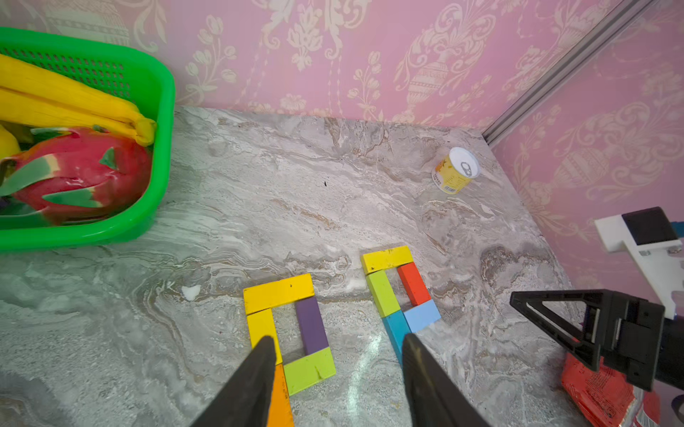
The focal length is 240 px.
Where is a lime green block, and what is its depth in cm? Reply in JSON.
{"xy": [310, 369], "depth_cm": 28.8}
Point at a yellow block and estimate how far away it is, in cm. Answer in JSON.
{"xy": [274, 294], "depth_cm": 31.5}
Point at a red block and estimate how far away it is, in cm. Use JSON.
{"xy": [419, 295], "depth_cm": 38.0}
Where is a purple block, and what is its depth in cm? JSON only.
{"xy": [312, 330], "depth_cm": 30.9}
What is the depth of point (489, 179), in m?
0.607
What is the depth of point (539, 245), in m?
0.548
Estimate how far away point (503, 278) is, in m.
0.468
